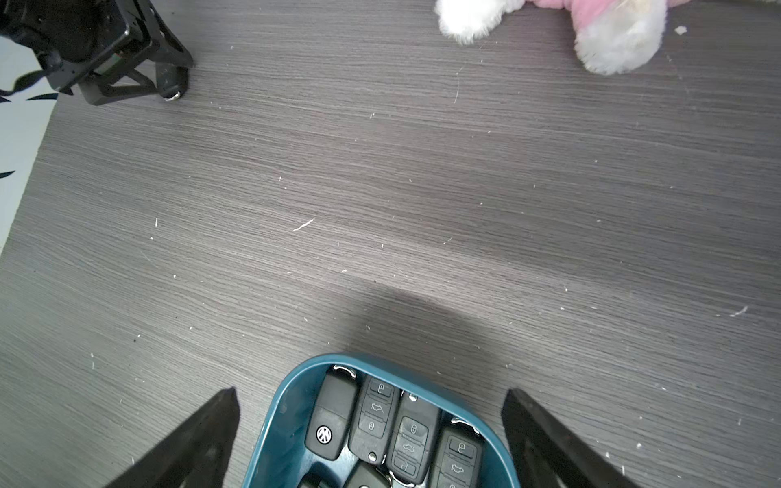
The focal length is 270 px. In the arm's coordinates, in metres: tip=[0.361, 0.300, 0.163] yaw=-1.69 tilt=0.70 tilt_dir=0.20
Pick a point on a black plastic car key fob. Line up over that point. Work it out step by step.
Black plastic car key fob: pixel (459, 451)
Going straight down, the gripper lands at: (424, 342)
Error right in the picture ≈ 0.026 m
Error up in the picture ≈ -0.066 m
Picture right, in the arm's axes = (cos(yaw), sin(yaw)) = (cos(-1.69), sin(-1.69)) = (-0.119, -0.993)
Picture up, in the arm's axes = (-sin(yaw), cos(yaw)) = (0.993, -0.119)
Move = error right × picture right + error up × picture up = 0.026 × (-0.119, -0.993) + (-0.066) × (0.993, -0.119) = (-0.069, -0.018) m
New position = tip + move = (0.361, 0.300) + (-0.069, -0.018) = (0.292, 0.282) m
Length of the move = √((-0.069)² + (-0.018)²) = 0.071 m
Lined up before moving (within 0.02 m)? 0.071 ≥ 0.02, so no
